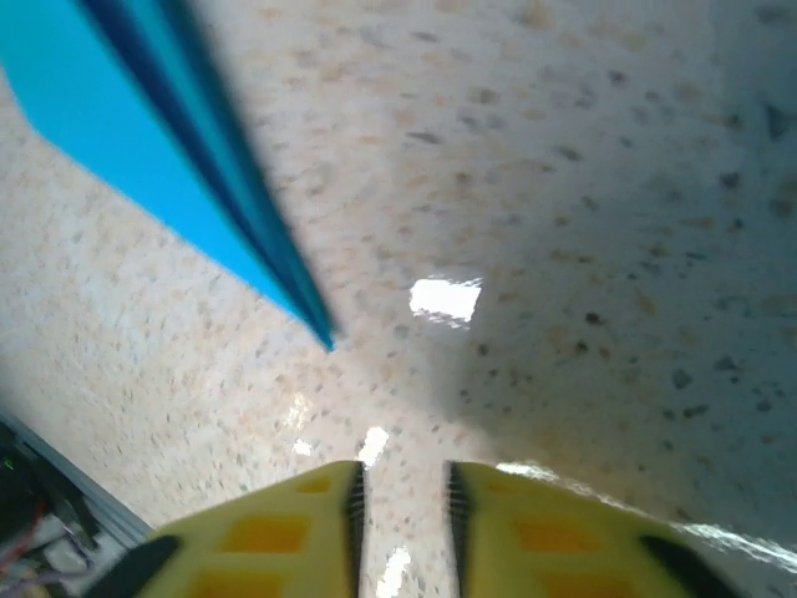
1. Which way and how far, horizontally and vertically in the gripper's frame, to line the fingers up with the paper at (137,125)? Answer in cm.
left 6.8 centimeters / up 5.9 centimeters
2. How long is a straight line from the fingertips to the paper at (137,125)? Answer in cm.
10.9 centimeters
